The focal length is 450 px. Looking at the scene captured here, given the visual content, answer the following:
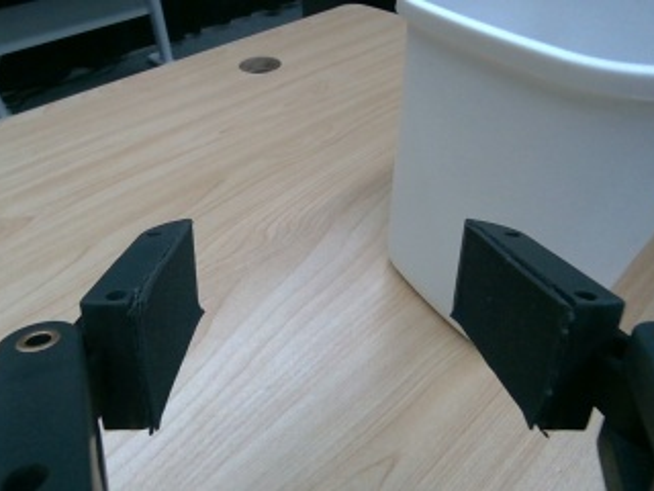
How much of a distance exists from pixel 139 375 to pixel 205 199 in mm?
273

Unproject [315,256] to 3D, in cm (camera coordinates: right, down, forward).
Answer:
(-0.8, 0.7, 29.1)

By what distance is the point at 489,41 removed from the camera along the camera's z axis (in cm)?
15.1

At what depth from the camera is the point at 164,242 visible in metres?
0.091

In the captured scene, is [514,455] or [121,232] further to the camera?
[121,232]

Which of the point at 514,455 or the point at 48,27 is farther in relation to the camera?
the point at 48,27

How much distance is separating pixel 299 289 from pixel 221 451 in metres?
0.103

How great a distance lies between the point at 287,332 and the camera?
24.8 cm

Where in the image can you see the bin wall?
(552, 162)

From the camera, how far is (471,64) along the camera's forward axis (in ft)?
0.547

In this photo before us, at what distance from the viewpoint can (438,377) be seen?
0.760 feet

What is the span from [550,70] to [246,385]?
0.610ft

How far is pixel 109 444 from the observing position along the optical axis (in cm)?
19.9

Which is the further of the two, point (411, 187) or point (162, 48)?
point (162, 48)

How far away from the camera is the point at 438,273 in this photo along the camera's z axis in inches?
9.62

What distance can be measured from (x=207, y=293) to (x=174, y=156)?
0.163 metres

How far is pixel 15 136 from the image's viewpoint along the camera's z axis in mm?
399

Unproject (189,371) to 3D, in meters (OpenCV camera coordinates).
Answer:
(-0.073, 0.066, 0.228)
